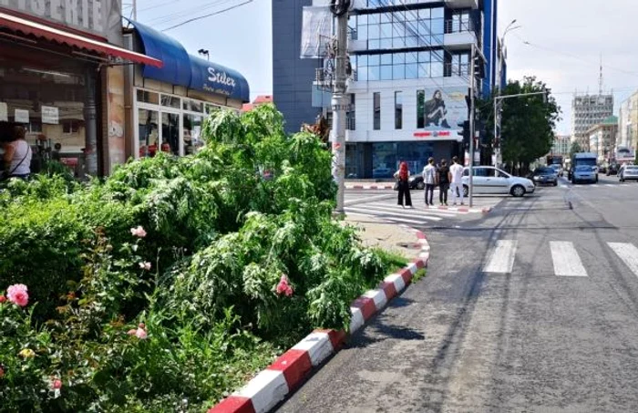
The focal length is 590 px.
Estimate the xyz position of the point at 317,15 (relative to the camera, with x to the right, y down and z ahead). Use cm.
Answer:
(-10, -1416, 4419)

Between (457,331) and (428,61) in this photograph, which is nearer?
(457,331)

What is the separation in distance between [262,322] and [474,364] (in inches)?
72.4

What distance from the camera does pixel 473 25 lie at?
50250 millimetres

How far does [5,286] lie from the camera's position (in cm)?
405

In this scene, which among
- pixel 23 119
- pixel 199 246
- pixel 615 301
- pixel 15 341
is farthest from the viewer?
pixel 23 119

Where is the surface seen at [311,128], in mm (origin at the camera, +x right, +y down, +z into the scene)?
(-140, -1419, 10758)

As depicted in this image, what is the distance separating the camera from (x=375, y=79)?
5100 centimetres

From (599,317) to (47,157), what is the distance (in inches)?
340

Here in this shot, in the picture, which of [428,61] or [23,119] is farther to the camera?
[428,61]

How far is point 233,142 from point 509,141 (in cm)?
4697

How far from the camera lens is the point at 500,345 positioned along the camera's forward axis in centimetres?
554

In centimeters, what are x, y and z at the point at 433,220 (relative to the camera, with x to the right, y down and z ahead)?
(335, 40, 1739)

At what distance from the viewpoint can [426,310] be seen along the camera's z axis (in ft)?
22.8

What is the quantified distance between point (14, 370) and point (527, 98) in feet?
171

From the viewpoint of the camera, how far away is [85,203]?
206 inches

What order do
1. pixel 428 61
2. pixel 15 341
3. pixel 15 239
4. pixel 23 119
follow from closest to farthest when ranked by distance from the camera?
pixel 15 341 < pixel 15 239 < pixel 23 119 < pixel 428 61

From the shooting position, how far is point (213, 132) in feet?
22.5

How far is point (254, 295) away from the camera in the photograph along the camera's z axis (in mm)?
5109

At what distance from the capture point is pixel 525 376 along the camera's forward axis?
4.70 metres

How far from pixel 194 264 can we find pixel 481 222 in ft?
41.7

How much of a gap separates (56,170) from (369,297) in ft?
16.2

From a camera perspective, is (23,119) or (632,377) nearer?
(632,377)
